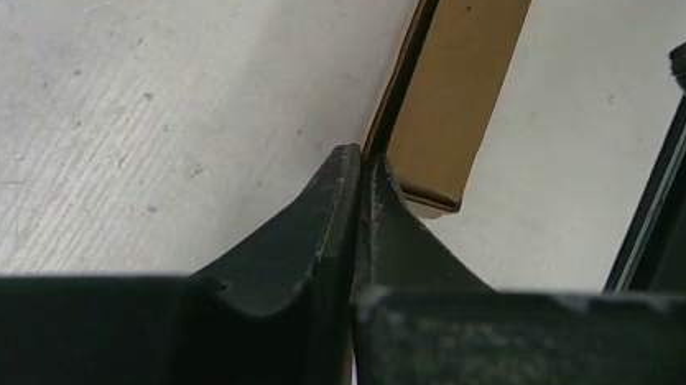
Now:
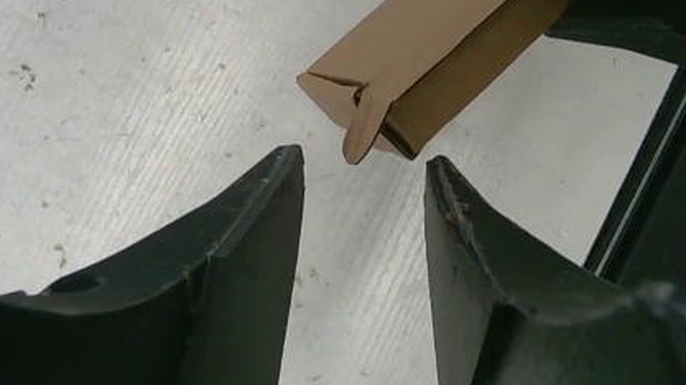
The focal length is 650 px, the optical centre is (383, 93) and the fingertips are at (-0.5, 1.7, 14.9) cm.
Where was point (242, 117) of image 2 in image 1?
[172, 161]
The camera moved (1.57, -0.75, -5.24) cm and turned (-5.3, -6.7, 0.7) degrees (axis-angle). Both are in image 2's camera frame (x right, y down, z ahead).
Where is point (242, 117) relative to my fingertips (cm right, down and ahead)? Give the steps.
In image 1: (172, 161)
Lens distortion: small
With the camera's turn undone = (172, 161) rotated by (5.3, 6.7, -0.7) degrees = (255, 101)
Shift in y = 101 - 117 = -16 px
Pixels from centre = 101 - 93 = 8 px
Depth = (focal length * move down - pixels from centre * move ahead) / shift = (650 * (-0.75) - 8 * (-5.24)) / (-16) = (-487.5 - (-41.92)) / (-16) = -445.58 / (-16) = 27.8 cm
Right of the camera = (x - centre x) * depth / focal length = (242 - 383) * 27.8 / 650 = -6.0 cm
Down from the camera = (y - centre y) * depth / focal length = (117 - 93) * 27.8 / 650 = 1.0 cm
Offset = (right, down, depth) - fingertips = (-6.0, 1.0, 27.8) - (-0.5, 1.7, 14.9) = (-5.5, -0.7, 12.9) cm
If I closed now, would that point be between the fingertips? no
